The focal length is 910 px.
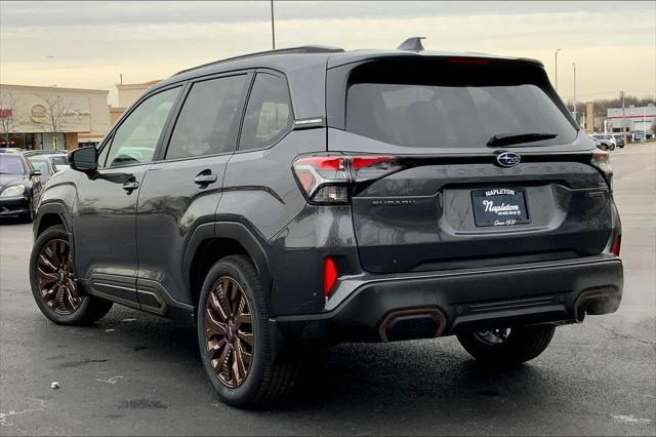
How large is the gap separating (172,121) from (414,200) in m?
2.03

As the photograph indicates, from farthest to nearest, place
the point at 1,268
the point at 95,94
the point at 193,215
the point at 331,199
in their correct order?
1. the point at 95,94
2. the point at 1,268
3. the point at 193,215
4. the point at 331,199

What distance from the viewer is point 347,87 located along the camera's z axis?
4.50m

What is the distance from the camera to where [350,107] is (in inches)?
175

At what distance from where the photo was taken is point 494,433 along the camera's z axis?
4414 millimetres

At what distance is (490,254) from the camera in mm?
4457

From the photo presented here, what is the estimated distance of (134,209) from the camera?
5.75m

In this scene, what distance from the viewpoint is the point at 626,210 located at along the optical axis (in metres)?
17.2

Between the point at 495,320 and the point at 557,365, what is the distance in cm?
151

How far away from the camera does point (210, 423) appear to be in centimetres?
463

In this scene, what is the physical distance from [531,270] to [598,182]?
73 centimetres

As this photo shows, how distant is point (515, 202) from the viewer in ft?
15.0

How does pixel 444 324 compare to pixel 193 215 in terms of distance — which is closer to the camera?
pixel 444 324

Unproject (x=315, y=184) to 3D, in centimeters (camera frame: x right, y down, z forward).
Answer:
(-6, -16, 426)

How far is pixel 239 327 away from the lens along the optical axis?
4812 mm

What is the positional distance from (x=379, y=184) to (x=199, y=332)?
5.07 ft

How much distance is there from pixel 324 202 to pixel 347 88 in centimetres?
64

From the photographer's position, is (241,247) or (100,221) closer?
(241,247)

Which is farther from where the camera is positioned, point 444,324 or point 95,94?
point 95,94

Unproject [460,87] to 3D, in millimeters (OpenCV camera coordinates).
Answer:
(690, -680, 4734)

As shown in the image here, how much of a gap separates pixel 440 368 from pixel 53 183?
3337mm

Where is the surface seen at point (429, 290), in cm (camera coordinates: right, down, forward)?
(48, 34, 425)

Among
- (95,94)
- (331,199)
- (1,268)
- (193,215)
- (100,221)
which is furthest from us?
(95,94)
